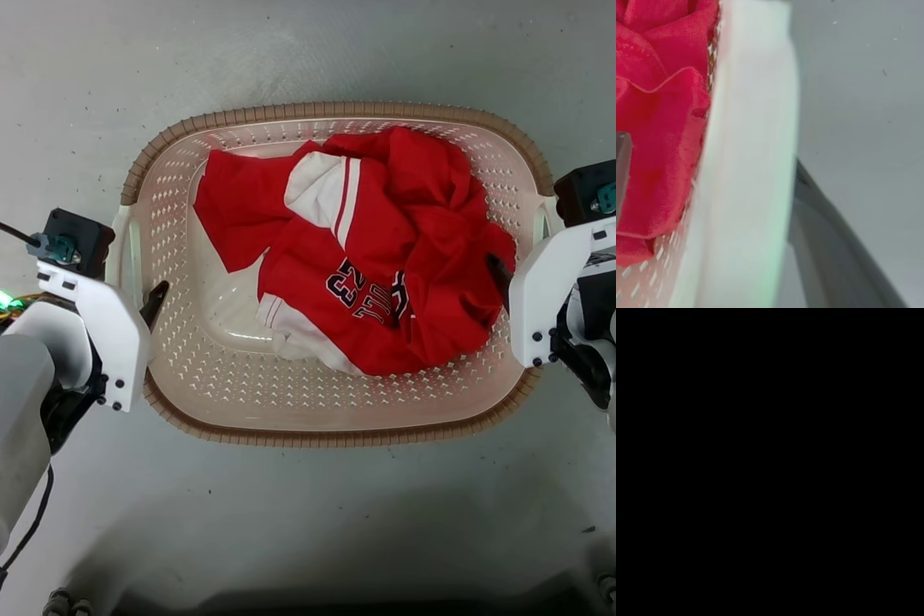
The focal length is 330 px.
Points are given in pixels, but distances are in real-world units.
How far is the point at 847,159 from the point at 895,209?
0.049m

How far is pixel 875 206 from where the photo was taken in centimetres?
25.1

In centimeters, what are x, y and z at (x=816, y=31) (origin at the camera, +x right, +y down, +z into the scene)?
(2.7, -7.3, 20.3)

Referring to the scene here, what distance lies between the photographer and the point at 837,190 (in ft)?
0.809

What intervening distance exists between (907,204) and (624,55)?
208 mm

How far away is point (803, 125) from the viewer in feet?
0.744

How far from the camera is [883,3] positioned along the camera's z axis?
19.9 centimetres

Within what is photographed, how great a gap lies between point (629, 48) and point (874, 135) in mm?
164

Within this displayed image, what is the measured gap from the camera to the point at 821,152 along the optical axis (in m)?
0.235

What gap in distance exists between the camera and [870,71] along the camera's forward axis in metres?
0.215

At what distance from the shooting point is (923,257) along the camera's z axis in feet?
0.880

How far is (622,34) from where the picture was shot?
0.403 ft

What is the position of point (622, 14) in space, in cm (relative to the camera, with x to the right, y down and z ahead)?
(-6.3, -6.1, 12.9)

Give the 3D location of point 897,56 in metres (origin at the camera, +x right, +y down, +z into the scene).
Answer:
(0.073, -0.058, 0.212)

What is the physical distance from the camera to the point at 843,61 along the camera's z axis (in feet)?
0.693
